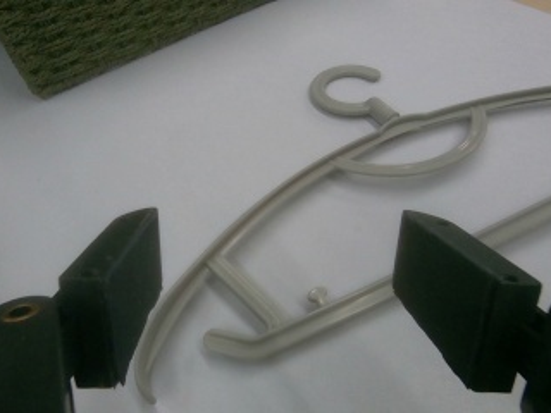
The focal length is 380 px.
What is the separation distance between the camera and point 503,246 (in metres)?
0.218

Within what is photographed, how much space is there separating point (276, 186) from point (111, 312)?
7.33 inches

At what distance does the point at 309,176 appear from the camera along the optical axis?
0.248m

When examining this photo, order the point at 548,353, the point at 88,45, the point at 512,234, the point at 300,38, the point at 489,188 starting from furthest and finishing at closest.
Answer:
the point at 300,38, the point at 88,45, the point at 489,188, the point at 512,234, the point at 548,353

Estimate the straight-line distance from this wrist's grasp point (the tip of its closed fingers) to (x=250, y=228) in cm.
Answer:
11.4

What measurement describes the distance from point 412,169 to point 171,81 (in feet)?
0.692

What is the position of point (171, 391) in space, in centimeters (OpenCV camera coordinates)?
(-4.9, 8.8, 17.3)

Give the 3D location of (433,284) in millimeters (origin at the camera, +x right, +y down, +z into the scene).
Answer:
(36, 18, 89)

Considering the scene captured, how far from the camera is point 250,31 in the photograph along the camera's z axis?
366mm

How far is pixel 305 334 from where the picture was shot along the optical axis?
184mm

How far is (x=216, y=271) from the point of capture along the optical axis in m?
0.208

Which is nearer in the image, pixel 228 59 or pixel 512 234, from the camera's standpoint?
pixel 512 234

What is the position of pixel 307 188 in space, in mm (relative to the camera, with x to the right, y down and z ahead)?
(20, -12, 247)

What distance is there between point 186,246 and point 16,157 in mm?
164

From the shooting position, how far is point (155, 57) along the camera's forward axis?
13.48 inches

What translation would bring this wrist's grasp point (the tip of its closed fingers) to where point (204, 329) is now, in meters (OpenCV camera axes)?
(-0.036, 0.057, 0.078)

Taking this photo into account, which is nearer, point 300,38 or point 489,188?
point 489,188

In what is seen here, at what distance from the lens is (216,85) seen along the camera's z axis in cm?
31.5

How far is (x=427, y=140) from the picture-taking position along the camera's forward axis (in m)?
0.270

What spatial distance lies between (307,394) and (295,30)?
32.3 cm

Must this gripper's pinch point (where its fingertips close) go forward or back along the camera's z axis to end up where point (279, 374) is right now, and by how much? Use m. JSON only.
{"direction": "forward", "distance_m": 0.066}

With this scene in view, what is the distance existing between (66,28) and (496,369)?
1.138 feet

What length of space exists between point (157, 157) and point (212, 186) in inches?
2.05

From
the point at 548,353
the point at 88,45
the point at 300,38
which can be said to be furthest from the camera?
the point at 300,38

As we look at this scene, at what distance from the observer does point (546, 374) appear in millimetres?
67

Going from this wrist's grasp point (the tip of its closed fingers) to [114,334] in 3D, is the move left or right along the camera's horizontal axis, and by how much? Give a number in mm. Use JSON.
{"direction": "left", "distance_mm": 30}
